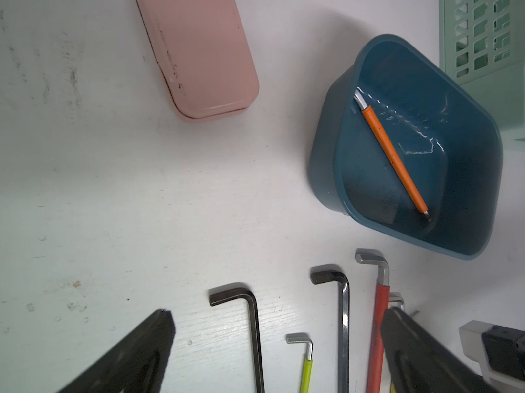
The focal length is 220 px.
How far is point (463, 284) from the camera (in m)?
0.356
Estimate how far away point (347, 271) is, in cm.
26.1
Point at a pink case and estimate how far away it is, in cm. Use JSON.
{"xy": [196, 33], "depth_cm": 16.7}
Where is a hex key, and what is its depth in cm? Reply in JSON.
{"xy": [233, 293], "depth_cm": 20.1}
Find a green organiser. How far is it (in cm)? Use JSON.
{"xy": [519, 48], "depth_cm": 25.6}
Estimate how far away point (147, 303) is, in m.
0.180
